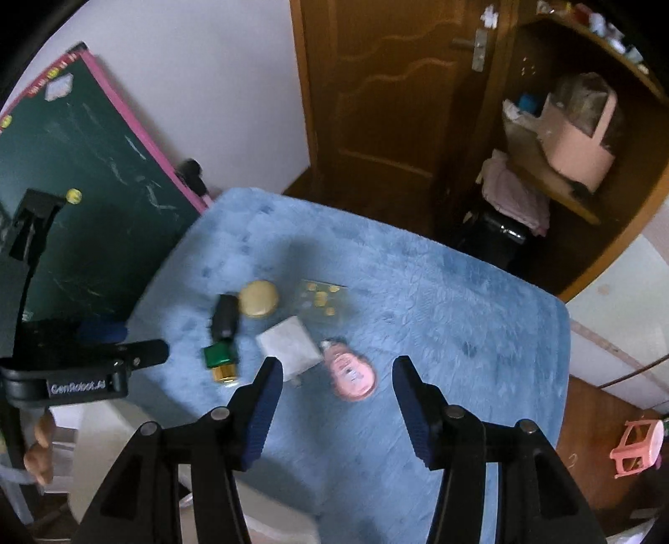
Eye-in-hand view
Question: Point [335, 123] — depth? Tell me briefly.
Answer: From where the picture was taken, point [335, 123] is about 1.089 meters away.

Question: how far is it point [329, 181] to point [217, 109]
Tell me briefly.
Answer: In the real scene, point [329, 181] and point [217, 109] are separated by 0.827 meters, point to point.

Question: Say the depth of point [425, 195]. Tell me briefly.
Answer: Relative to the camera, point [425, 195] sits at a depth of 1.236 meters.

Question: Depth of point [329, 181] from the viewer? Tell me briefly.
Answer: Point [329, 181] lies at roughly 1.391 meters from the camera.

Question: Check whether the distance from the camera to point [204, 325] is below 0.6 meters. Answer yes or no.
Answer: Yes.

